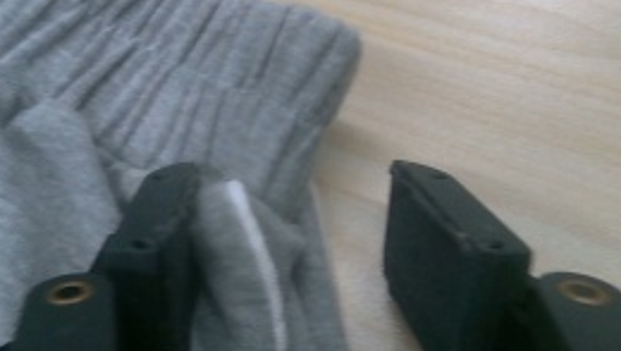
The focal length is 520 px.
Estimate the distance from the camera to pixel (123, 230). (in mm)
Answer: 70 millimetres
closer one? pixel (361, 192) / pixel (37, 151)
Answer: pixel (37, 151)
For this image, determine the depth of pixel (230, 142). (in mm)
Answer: 101 millimetres
